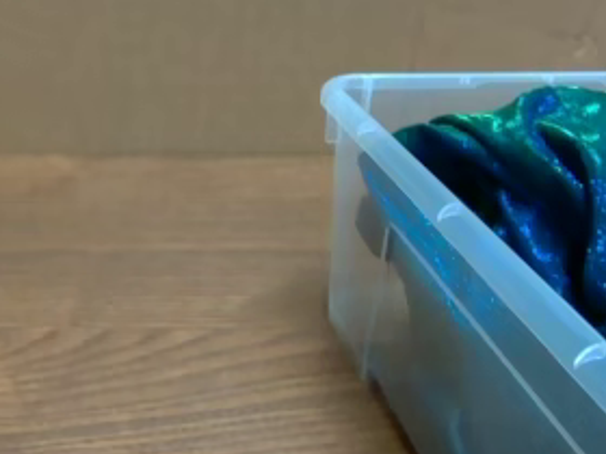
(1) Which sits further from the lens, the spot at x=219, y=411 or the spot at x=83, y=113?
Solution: The spot at x=83, y=113
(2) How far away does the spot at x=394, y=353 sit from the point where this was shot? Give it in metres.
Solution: 0.342 meters
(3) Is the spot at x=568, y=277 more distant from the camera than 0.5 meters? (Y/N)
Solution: N
